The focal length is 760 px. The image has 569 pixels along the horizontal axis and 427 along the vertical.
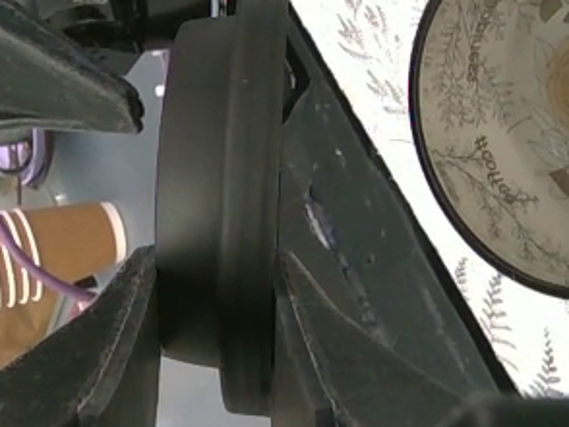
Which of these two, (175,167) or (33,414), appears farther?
(175,167)

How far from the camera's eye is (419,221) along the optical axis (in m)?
0.374

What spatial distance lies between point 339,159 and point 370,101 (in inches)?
1.90

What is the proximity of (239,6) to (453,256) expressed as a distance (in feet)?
0.805

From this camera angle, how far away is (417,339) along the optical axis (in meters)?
0.395

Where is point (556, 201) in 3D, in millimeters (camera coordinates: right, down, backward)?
(77, -4, -223)

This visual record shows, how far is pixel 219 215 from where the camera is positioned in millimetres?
122

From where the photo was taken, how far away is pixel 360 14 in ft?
1.209

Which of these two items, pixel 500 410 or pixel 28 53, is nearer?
pixel 500 410

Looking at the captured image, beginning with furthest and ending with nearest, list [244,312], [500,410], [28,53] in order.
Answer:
[28,53] > [244,312] > [500,410]

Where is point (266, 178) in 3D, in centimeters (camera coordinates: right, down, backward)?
(-0.3, -0.6, -11.8)

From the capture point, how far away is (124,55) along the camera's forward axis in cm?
41.9

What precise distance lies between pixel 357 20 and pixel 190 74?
25.7 cm

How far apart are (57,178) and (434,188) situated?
28.72 inches

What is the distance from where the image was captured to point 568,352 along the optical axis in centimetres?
31.3

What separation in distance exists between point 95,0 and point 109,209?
1.234ft

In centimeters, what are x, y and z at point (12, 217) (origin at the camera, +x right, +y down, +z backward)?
(-25.0, 0.3, -68.3)

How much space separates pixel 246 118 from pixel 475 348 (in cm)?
27.2

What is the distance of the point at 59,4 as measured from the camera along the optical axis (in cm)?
37.6

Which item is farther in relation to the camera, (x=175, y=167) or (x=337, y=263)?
(x=337, y=263)

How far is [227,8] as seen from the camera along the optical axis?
45.0 centimetres

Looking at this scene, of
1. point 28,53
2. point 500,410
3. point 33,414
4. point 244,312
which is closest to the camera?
point 500,410

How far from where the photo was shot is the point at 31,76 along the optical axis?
15.7cm
